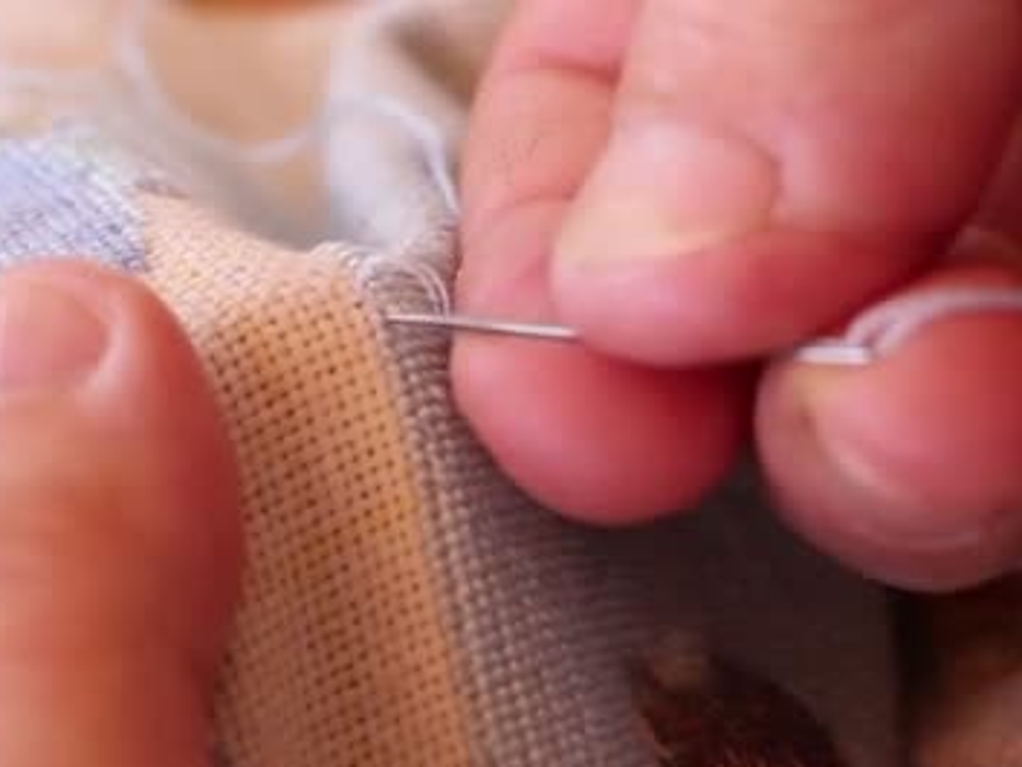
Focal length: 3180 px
1. Tell me how far into the scene the sewing needle seen at column 554, row 331 sits, measured from the camera.
about 17.8 centimeters
